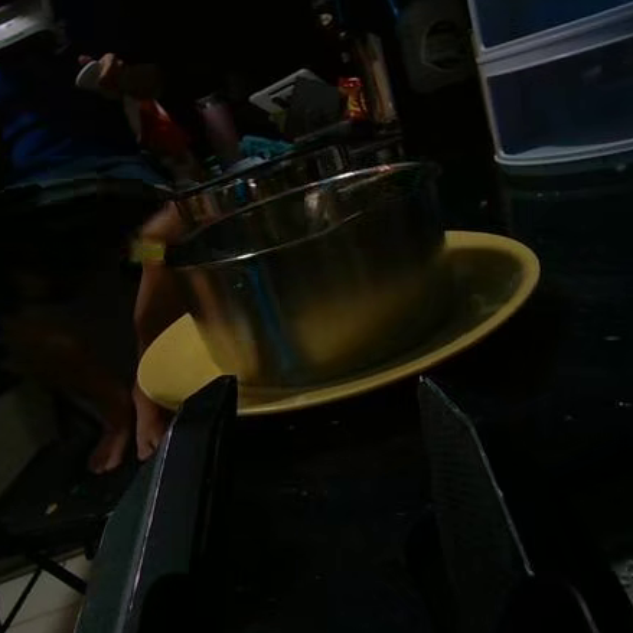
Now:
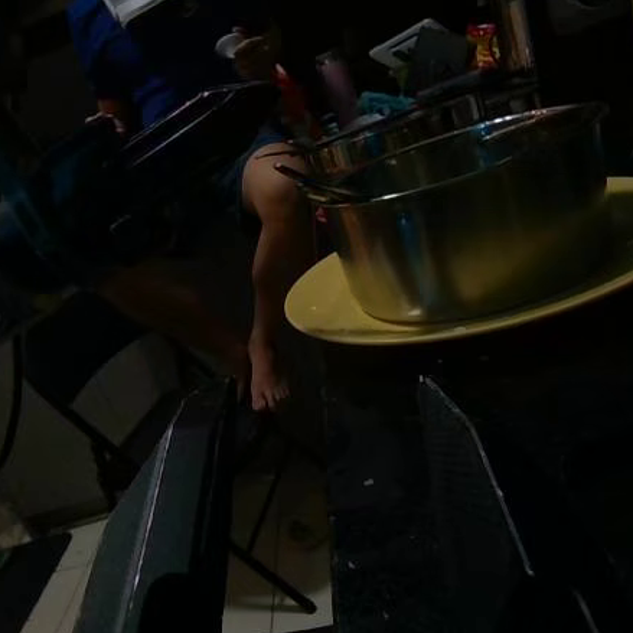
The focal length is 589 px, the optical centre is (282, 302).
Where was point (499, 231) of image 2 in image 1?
[345, 293]
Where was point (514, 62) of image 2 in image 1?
[379, 115]
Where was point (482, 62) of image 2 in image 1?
[353, 112]
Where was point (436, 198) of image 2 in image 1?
[281, 260]
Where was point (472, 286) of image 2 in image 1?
[322, 349]
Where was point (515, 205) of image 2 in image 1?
[359, 267]
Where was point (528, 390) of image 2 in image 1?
[374, 460]
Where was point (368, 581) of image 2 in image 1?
out of view
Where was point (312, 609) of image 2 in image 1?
out of view
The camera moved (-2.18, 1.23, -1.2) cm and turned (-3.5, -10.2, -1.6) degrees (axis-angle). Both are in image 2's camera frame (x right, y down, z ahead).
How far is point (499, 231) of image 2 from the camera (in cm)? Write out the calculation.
Same point in image 1: (345, 293)
Lens distortion: small
With the camera's turn undone = (345, 293) rotated by (3.5, 10.2, 1.6) degrees = (455, 259)
Shift in x = 455 - 499 = -44 px
Pixels from centre = 455 - 282 = 173 px
Depth = (focal length × move right - pixels from centre × move ahead) / shift = (589 × (-2.18) - 173 × (-1.2)) / (-44) = (-1284.02 - (-207.6)) / (-44) = -1076.42 / (-44) = 24.5 cm
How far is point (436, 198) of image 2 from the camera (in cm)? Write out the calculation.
Same point in image 1: (281, 260)
Lens distortion: small
With the camera's turn undone = (281, 260) rotated by (3.5, 10.2, 1.6) degrees = (389, 224)
Shift in x = 389 - 436 = -47 px
Pixels from centre = 389 - 282 = 107 px
Depth = (focal length × move right - pixels from centre × move ahead) / shift = (589 × (-2.18) - 107 × (-1.2)) / (-47) = (-1284.02 - (-128.4)) / (-47) = -1155.62 / (-47) = 24.6 cm
